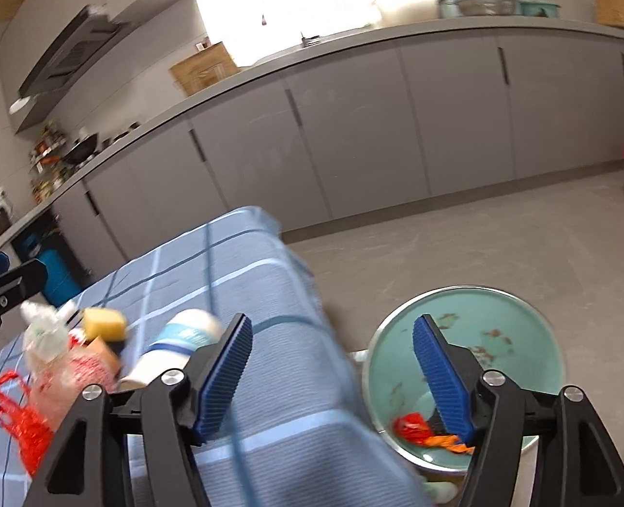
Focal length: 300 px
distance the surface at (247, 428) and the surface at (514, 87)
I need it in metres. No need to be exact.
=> About 1.28 metres.
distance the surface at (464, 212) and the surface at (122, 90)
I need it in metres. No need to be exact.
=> About 2.15 metres.
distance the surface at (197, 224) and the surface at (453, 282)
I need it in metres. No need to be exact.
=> About 1.13 metres.
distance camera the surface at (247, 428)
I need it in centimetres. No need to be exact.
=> Maybe 17 centimetres.
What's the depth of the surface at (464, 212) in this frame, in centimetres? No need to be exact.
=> It's about 111 centimetres away.
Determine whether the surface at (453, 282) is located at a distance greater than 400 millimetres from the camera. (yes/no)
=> Yes
